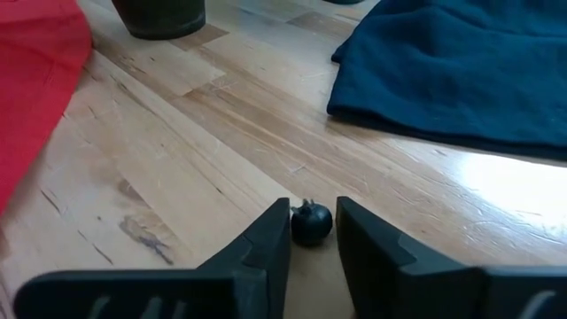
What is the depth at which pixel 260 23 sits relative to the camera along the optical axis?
0.248 meters

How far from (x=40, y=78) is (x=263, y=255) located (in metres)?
0.181

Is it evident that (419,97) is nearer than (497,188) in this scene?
No

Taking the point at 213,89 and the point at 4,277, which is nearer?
the point at 4,277

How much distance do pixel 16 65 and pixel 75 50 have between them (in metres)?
0.051

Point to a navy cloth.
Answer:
[461, 72]

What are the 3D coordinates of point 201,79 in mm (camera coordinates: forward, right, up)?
(185, -57, 52)

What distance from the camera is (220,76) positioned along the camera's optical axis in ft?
0.616

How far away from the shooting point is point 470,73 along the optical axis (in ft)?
0.562

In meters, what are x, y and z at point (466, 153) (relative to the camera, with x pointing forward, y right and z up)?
(0.135, 0.084, 0.003)

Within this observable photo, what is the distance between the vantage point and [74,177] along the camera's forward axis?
0.129m

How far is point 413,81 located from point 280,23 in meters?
0.132

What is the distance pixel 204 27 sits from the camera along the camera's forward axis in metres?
0.245

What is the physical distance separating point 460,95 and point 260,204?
128 mm

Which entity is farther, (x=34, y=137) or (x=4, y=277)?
(x=34, y=137)

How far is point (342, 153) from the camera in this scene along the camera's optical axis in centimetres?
13.7

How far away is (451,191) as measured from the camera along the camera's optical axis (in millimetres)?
120

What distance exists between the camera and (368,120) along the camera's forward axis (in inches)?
5.91
